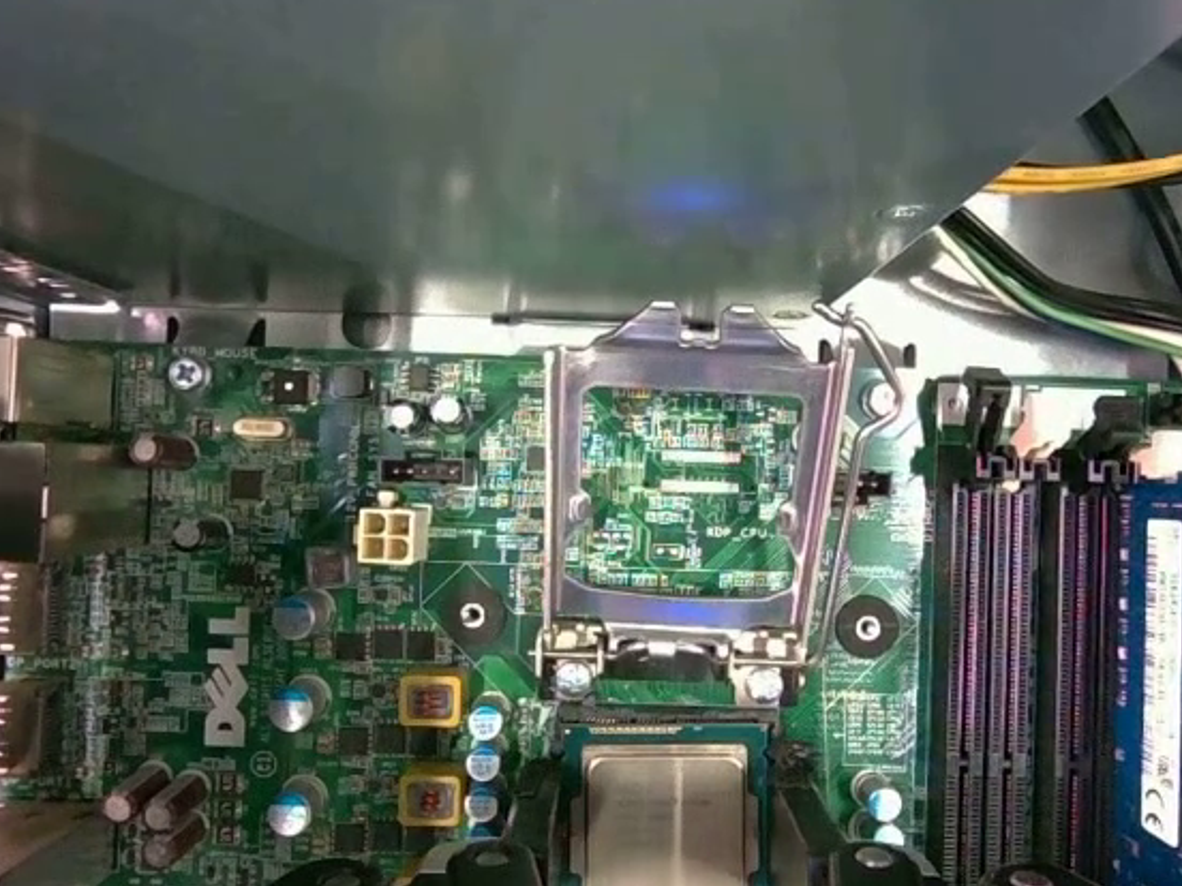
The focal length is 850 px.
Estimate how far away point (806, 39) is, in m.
0.059
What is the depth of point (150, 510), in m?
0.161
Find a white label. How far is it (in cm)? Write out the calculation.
Location: (1161, 754)
Endpoints: (1160, 837), (1166, 520)
Apparent span = sqrt((1166 - 1160)^2 + (837 - 520)^2) = 317 px
Physical span ≈ 5.3 cm
Distance from the camera = focal length * physical span / apparent span = 850 * 5.3 / 317 = 14.2 cm
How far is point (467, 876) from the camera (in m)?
0.107
